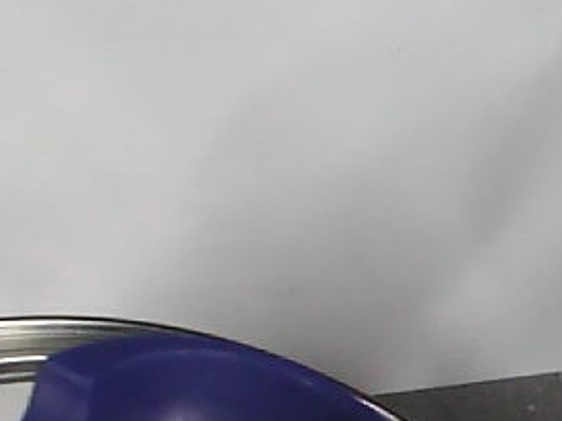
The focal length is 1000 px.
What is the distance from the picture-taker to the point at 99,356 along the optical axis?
119mm

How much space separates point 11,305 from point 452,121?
0.20 metres

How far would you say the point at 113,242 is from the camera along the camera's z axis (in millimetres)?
401

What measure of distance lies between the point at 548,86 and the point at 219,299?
16.3cm

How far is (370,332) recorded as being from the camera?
0.47 meters

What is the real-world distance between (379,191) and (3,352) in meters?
0.27

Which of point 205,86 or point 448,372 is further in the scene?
point 448,372

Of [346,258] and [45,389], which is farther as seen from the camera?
[346,258]

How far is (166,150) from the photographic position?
0.38 metres

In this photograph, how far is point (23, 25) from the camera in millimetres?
339

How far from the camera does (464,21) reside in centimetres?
39.4

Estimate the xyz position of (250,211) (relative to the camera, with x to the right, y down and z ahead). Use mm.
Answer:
(-13, 0, 413)

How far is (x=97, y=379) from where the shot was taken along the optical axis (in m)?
0.12

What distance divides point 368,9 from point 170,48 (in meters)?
0.07

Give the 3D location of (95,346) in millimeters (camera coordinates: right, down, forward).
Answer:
(-23, 17, 121)

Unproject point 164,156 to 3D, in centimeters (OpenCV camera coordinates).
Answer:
(-4.5, -2.1, 38.5)

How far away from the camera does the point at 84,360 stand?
118 millimetres

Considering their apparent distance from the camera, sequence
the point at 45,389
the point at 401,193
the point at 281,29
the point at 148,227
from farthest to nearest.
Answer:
the point at 401,193, the point at 148,227, the point at 281,29, the point at 45,389

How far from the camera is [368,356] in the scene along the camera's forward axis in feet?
1.59

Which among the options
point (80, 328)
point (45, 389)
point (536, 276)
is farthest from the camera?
point (536, 276)

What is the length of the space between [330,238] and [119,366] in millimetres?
319

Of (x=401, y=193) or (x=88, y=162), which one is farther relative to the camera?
(x=401, y=193)

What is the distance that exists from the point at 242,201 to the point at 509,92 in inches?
4.64
